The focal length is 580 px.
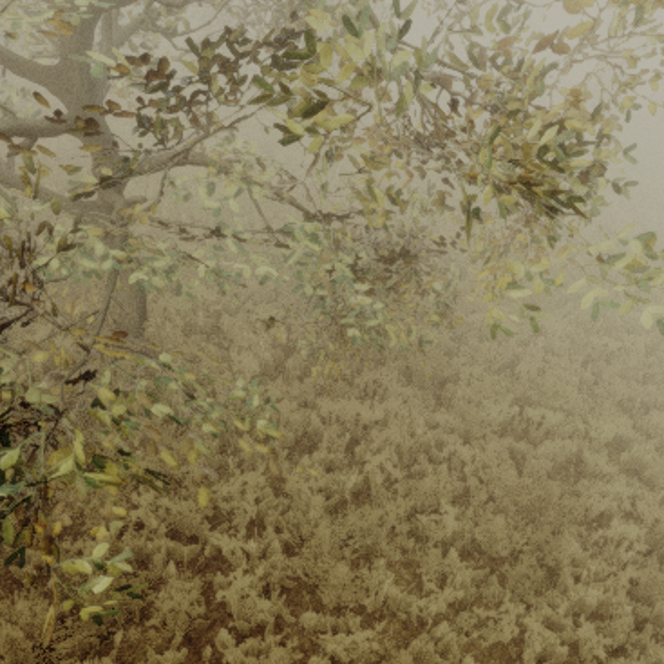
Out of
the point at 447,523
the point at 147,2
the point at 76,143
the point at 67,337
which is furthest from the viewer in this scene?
the point at 76,143

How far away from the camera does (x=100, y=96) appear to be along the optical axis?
23.7ft

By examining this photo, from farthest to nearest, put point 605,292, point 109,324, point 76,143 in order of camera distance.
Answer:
point 76,143 > point 109,324 > point 605,292

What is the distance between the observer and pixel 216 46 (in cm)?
406

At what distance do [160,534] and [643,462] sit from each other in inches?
260

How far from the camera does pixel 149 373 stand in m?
8.77

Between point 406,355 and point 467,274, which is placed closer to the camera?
point 406,355

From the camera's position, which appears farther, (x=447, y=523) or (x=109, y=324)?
(x=109, y=324)

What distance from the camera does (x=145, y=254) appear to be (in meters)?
10.9

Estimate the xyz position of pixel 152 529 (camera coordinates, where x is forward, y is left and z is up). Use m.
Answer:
(6.56, 1.87, -2.14)

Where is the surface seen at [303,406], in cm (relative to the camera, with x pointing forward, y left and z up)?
(857, 36, -110)

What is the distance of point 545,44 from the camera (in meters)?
4.50

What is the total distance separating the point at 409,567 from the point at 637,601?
2.77 m

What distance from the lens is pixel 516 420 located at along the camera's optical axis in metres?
8.50

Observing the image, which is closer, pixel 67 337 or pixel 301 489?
pixel 301 489

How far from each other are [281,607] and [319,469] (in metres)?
1.79

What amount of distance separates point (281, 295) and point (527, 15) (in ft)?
18.8

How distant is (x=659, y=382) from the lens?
31.5 feet

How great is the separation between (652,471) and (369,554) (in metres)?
4.40

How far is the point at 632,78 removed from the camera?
12.8 feet

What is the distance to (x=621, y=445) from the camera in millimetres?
8442

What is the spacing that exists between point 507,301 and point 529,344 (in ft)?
3.84
